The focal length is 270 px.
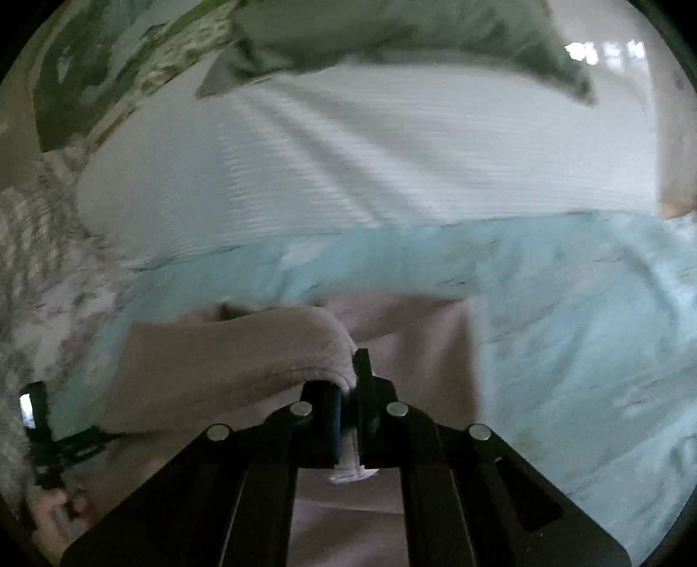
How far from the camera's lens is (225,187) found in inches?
14.96

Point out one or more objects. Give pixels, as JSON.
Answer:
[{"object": "small beige-pink knit garment", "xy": [243, 349]}, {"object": "grey-green pillow", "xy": [392, 44]}]

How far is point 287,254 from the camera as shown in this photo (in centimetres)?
40.1

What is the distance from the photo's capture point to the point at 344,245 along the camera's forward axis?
38.6 centimetres

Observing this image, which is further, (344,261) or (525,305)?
(344,261)

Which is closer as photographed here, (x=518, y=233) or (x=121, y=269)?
(x=518, y=233)

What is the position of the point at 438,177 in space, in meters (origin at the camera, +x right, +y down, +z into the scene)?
(0.130, -0.154, 0.335)

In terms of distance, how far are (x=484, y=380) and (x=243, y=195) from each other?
1.347 ft

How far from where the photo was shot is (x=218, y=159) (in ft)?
1.158

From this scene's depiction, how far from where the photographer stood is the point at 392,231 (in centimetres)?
38.4

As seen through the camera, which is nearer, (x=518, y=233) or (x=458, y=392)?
(x=458, y=392)

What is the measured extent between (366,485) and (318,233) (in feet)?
1.179

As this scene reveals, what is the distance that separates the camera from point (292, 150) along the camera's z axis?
1.138 ft

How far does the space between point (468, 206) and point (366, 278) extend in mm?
189

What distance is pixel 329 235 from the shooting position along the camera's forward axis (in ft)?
1.349

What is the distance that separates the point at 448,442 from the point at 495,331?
0.661ft

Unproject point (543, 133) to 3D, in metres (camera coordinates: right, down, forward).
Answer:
(0.280, -0.219, 0.252)

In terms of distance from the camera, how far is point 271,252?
417 millimetres
